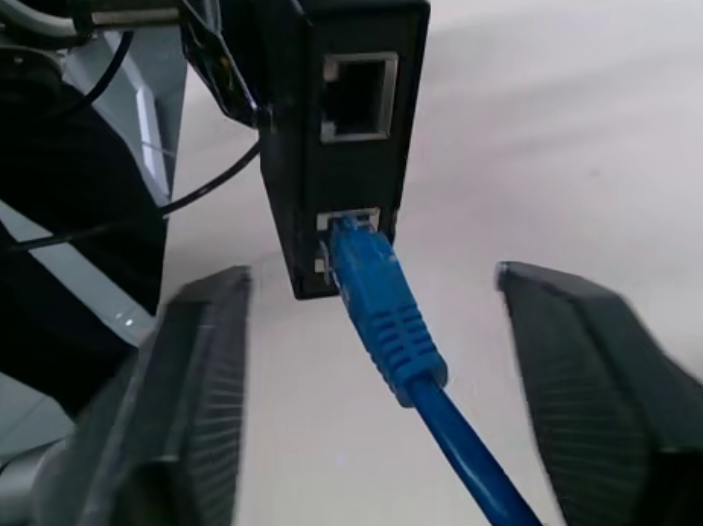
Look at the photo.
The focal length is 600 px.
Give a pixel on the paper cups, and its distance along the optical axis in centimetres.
I can't see the paper cups here.
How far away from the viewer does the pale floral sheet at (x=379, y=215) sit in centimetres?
No pale floral sheet in view, so I can't say.
